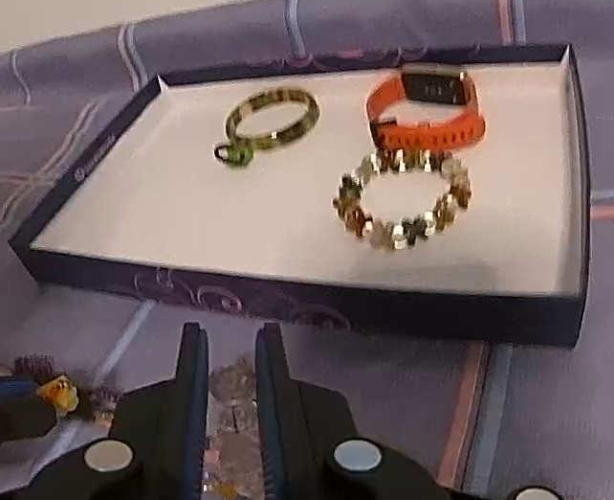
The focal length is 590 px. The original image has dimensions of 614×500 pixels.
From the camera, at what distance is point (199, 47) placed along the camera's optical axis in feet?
1.58

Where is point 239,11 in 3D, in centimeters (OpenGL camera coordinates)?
(-5.3, 19.7, -45.8)

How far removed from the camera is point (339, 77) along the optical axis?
375 millimetres

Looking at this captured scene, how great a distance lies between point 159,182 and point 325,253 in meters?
0.14

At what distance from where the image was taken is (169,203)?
350mm

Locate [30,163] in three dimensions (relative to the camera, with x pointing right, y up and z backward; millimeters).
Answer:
(-227, 69, -441)

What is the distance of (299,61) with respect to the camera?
0.38 metres

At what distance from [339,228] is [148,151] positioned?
17.7 cm

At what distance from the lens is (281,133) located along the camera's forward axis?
0.36 m

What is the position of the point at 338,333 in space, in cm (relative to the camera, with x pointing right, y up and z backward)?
(1.4, -3.6, -25.2)

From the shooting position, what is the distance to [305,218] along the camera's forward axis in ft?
1.01

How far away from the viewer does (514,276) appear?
0.25 meters

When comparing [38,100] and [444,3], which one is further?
[38,100]

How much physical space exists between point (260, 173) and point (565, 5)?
243 millimetres

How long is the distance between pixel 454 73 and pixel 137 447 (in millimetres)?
301

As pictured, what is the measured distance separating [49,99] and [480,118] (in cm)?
46.6

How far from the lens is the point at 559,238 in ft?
0.83

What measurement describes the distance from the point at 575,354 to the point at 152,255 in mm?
224

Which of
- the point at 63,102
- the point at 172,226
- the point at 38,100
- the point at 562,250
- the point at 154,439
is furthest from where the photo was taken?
the point at 38,100

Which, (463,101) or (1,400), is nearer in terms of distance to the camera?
(1,400)

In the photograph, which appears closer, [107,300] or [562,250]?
[562,250]

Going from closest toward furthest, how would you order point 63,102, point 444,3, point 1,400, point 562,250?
point 1,400
point 562,250
point 444,3
point 63,102

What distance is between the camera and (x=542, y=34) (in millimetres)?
374
